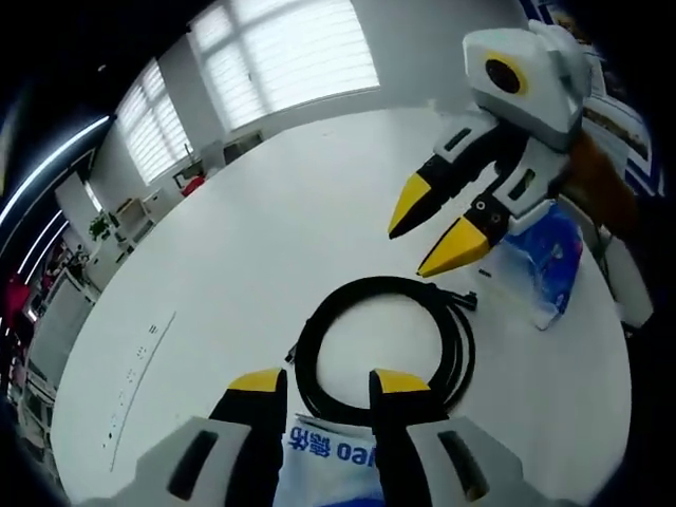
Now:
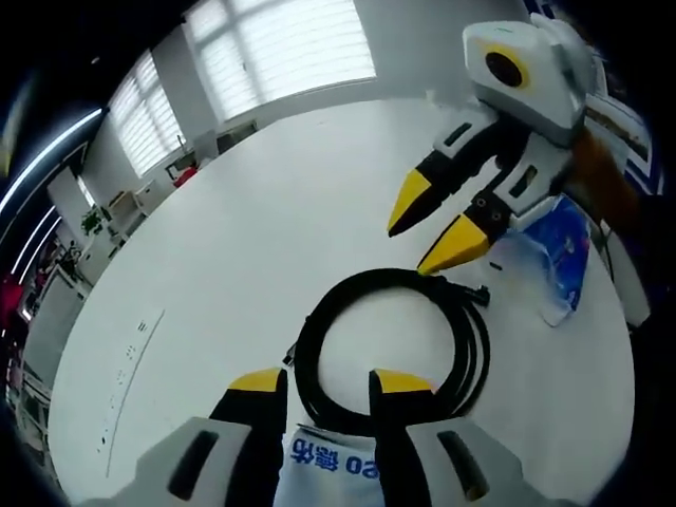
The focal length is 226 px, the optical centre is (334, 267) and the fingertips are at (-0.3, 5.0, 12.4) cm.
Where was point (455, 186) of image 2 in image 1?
[455, 190]
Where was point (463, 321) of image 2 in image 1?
[450, 324]
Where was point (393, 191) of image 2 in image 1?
[394, 195]
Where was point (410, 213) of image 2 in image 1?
[410, 216]
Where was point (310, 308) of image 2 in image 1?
[309, 313]
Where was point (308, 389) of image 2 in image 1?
[307, 385]
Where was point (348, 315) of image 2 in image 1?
[345, 318]
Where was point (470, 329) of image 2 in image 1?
[457, 330]
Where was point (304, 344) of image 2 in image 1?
[303, 345]
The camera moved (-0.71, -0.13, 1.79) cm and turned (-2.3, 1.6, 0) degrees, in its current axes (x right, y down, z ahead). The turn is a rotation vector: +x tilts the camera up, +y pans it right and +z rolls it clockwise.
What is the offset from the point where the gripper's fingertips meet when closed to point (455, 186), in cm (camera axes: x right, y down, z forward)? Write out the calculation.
Match in image 1: (455, 190)
Lens distortion: too large to triangulate
Depth ≈ 14.0 cm
Right of the camera ≈ 8.9 cm
Down from the camera ≈ -5.9 cm
From the fingertips = (right, down, depth) - fingertips = (8.9, -5.9, 14.0) - (-0.3, 5.0, 12.4) = (9.2, -10.9, 1.6) cm
Would the fingertips close on that exact spot? no
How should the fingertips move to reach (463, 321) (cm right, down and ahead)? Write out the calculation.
Match in image 1: (450, 324)
Lens distortion: too large to triangulate
Depth ≈ 13.6 cm
Right of the camera ≈ 9.0 cm
Down from the camera ≈ 3.8 cm
From the fingertips = (right, down, depth) - fingertips = (9.0, 3.8, 13.6) - (-0.3, 5.0, 12.4) = (9.3, -1.2, 1.2) cm
Would the fingertips close on that exact spot? no
